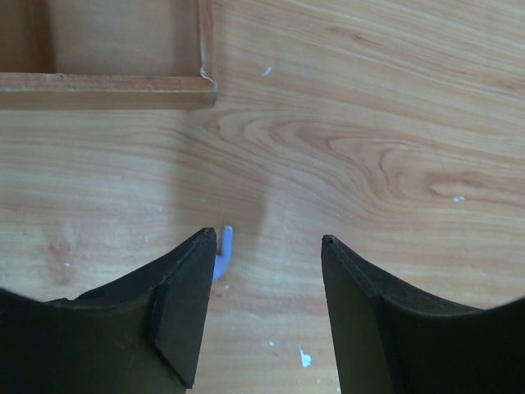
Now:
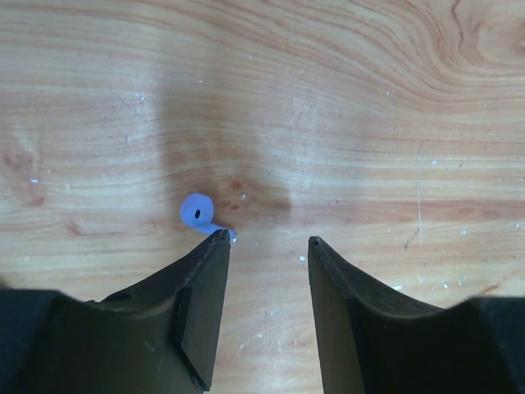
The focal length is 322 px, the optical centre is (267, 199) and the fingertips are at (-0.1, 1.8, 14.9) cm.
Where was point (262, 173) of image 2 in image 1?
[242, 269]
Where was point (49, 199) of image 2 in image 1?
[74, 280]
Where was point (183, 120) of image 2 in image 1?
[188, 226]
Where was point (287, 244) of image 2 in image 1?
[259, 330]
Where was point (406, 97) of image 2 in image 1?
[351, 218]
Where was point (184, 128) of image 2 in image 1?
[187, 232]
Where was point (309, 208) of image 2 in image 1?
[278, 300]
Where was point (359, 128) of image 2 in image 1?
[317, 239]
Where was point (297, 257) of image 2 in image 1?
[267, 342]
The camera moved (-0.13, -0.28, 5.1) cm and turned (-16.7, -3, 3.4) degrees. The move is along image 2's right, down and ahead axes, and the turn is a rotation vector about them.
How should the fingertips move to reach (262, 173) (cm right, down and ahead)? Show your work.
Match in image 1: (242, 269)
Lens distortion: small
Corrected for the turn = (242, 269) rotated by (16.7, 3, -3.4) degrees = (261, 175)
Parallax in y = 175 - 173 = 2 px, too small to triangulate
Estimated depth: about 15.7 cm
Right of the camera = (x - centre x) * depth / focal length = (262 - 267) * 15.7 / 322 = -0.2 cm
Down from the camera = (y - centre y) * depth / focal length = (173 - 199) * 15.7 / 322 = -1.3 cm
Offset = (right, down, depth) - fingertips = (-0.2, -1.3, 15.7) - (-0.1, 1.8, 14.9) = (-0.1, -3.1, 0.8) cm
If I closed now, would that point be between the fingertips? no
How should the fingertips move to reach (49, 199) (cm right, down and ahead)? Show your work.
Match in image 1: (74, 280)
Lens distortion: small
Corrected for the turn = (74, 280) rotated by (16.7, 3, -3.4) degrees = (104, 194)
Parallax in x = 104 - 49 = 55 px
Pixels from centre = 104 - 267 = -163 px
Depth = (focal length * move right - pixels from centre * move ahead) / parallax = (322 * (-0.13) - (-163) * 5.1) / 55 = (-41.86 - (-831.3)) / 55 = 789.44 / 55 = 14.4 cm
Right of the camera = (x - centre x) * depth / focal length = (49 - 267) * 14.4 / 322 = -9.7 cm
Down from the camera = (y - centre y) * depth / focal length = (199 - 199) * 14.4 / 322 = 0.0 cm
Offset = (right, down, depth) - fingertips = (-9.7, 0.0, 14.4) - (-0.1, 1.8, 14.9) = (-9.6, -1.8, -0.5) cm
If I closed now, would that point be between the fingertips? no
